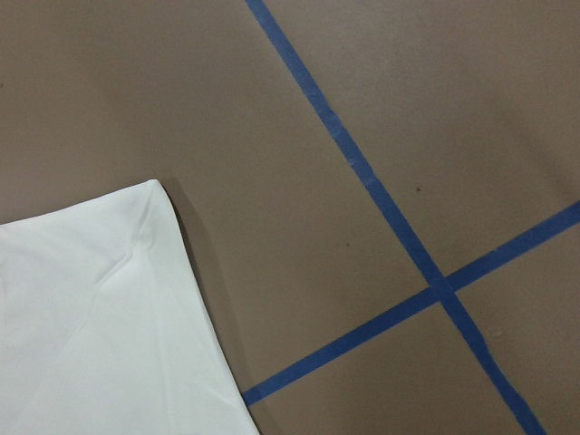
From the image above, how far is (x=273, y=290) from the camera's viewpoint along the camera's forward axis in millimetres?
282

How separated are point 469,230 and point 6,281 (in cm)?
36.2

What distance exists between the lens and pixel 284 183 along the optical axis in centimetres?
28.0

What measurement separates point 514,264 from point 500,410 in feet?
0.277

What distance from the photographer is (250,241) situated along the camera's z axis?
0.287 meters

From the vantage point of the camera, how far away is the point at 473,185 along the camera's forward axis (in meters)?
0.245

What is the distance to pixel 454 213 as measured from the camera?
0.248 meters

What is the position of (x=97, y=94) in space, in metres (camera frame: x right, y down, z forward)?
(-0.151, -0.095, 0.327)

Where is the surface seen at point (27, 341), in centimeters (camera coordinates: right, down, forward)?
(-21.7, 10.3, 34.4)

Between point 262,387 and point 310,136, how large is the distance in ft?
0.562

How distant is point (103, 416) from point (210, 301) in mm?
128

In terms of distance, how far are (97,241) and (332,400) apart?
0.208 metres

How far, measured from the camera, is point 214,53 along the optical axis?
0.296 metres

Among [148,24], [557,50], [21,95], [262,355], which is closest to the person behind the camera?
[557,50]

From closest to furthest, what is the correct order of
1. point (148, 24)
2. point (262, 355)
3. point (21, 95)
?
point (262, 355) → point (148, 24) → point (21, 95)

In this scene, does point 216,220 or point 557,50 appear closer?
point 557,50

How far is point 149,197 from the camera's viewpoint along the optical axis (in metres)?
0.305

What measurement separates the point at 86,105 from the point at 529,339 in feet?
1.140

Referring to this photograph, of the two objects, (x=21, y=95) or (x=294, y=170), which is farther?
(x=21, y=95)

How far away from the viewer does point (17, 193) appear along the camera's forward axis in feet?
1.151

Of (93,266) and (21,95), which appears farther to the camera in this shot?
(21,95)

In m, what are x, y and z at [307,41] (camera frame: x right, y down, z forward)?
(0.011, -0.115, 0.276)

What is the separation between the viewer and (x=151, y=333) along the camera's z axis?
30.4 cm
